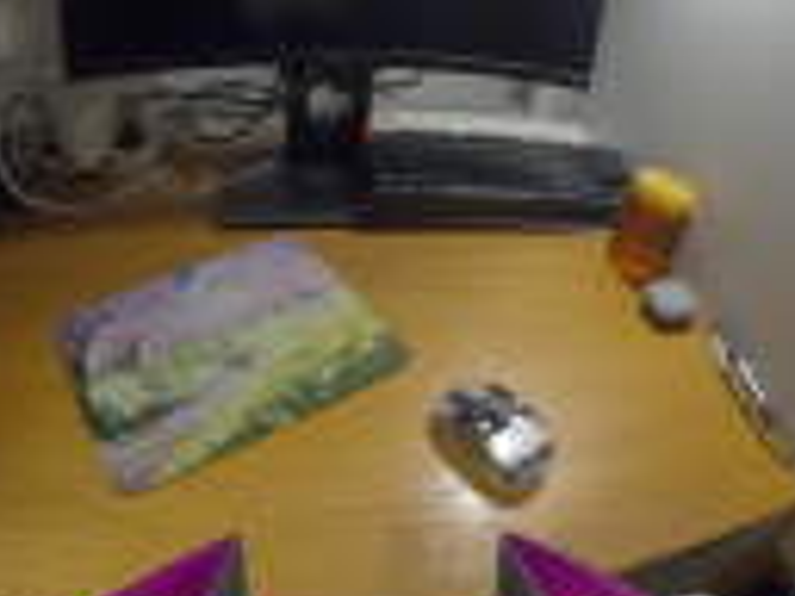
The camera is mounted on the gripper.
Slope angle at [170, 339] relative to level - 1 degree
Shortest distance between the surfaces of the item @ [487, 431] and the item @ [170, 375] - 5.7 cm
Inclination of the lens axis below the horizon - 40 degrees
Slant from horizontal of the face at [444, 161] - 15 degrees
